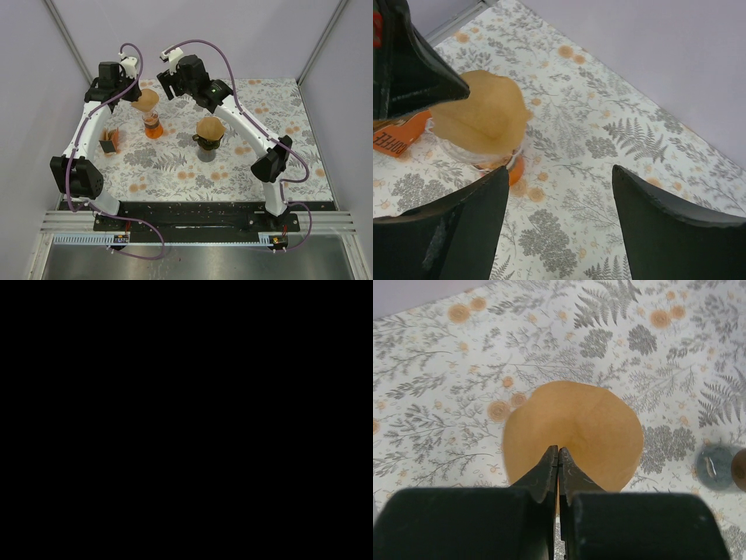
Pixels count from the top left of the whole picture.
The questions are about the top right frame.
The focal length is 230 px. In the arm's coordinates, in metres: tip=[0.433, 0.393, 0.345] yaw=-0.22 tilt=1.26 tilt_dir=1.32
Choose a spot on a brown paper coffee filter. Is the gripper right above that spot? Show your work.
Brown paper coffee filter: at (481, 114)
Where the gripper would land: (544, 214)
Gap right in the image: about -0.087 m
Gap up in the image: about 0.101 m
Image right, in the arm's axes = (cos(yaw), sin(yaw)) = (cos(-0.22), sin(-0.22)) = (0.976, -0.218)
Image up, in the arm's axes = (-sin(yaw), cos(yaw)) = (0.218, 0.976)
Move = gap right * image right + gap up * image up = -0.087 * (0.976, -0.218) + 0.101 * (0.218, 0.976) = (-0.063, 0.118) m
Target = tip + move = (0.433, 0.393) + (-0.063, 0.118) = (0.370, 0.511) m
Length of the move = sqrt((-0.063)^2 + 0.118^2) = 0.134 m
Lined up (within 0.02 m)? 0.134 >= 0.02, so no
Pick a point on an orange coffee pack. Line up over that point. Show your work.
Orange coffee pack: at (396, 139)
Where the gripper would land: (544, 214)
Gap right in the image: about -0.269 m
Gap up in the image: about 0.119 m
Image right, in the arm's axes = (cos(yaw), sin(yaw)) = (cos(-0.22), sin(-0.22)) = (0.976, -0.218)
Image up, in the arm's axes = (-sin(yaw), cos(yaw)) = (0.218, 0.976)
Move = gap right * image right + gap up * image up = -0.269 * (0.976, -0.218) + 0.119 * (0.218, 0.976) = (-0.237, 0.175) m
Target = tip + move = (0.433, 0.393) + (-0.237, 0.175) = (0.196, 0.568) m
Length of the move = sqrt((-0.237)^2 + 0.175^2) = 0.295 m
Lined up before moving (within 0.02 m)? 0.295 >= 0.02, so no
